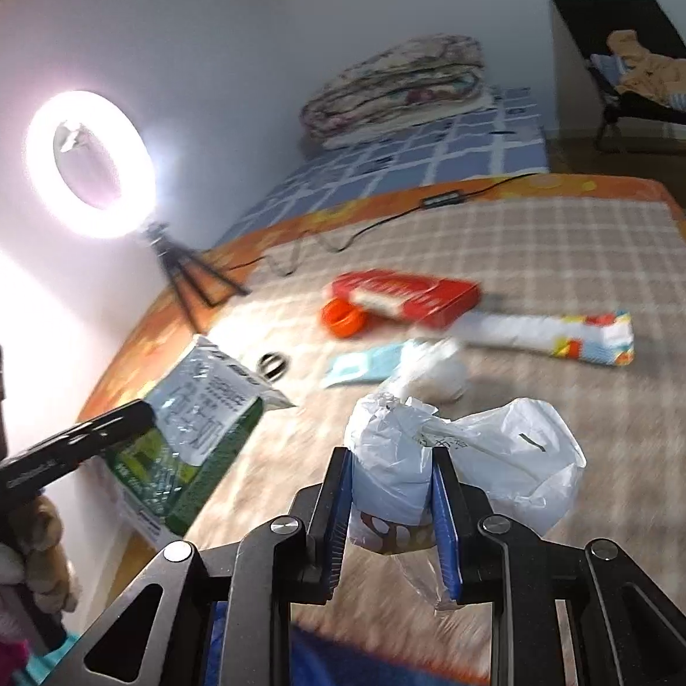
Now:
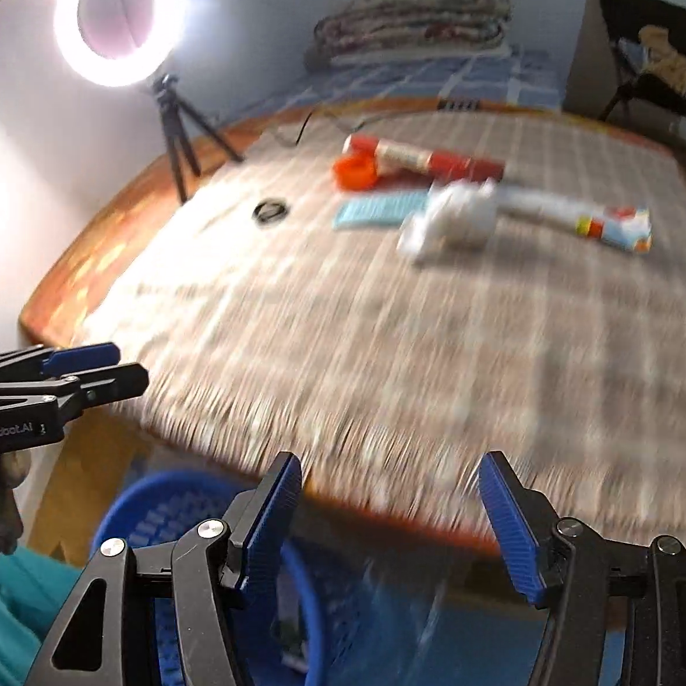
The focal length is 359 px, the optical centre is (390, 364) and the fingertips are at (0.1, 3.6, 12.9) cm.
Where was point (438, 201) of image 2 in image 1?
[406, 368]
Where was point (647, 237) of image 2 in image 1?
[629, 346]
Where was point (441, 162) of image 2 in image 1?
[412, 312]
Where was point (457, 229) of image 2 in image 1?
[428, 391]
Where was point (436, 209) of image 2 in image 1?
[405, 378]
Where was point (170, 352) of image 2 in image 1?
[206, 511]
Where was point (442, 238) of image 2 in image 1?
[415, 400]
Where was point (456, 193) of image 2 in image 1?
[421, 358]
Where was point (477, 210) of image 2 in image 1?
[444, 371]
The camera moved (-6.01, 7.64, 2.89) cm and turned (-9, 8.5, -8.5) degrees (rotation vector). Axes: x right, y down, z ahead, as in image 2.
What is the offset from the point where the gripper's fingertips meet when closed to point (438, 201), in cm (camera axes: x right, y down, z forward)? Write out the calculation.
Same point in image 1: (406, 368)
Lens distortion: too large to triangulate
Depth: about 23.8 cm
Right of the camera: about 3.5 cm
Down from the camera: about -11.8 cm
From the fingertips = (right, down, depth) - fingertips = (3.5, -11.8, 23.8) - (0.1, 3.6, 12.9) = (3.4, -15.4, 10.9) cm
If I closed now, would that point be between the fingertips? no
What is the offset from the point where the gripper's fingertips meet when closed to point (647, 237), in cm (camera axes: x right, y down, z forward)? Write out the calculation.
Same point in image 1: (629, 346)
Lens distortion: too large to triangulate
Depth: about 22.4 cm
Right of the camera: about 21.0 cm
Down from the camera: about -10.4 cm
From the fingertips = (right, down, depth) - fingertips = (21.0, -10.4, 22.4) - (0.1, 3.6, 12.9) = (20.9, -14.0, 9.5) cm
If I closed now, would that point be between the fingertips? no
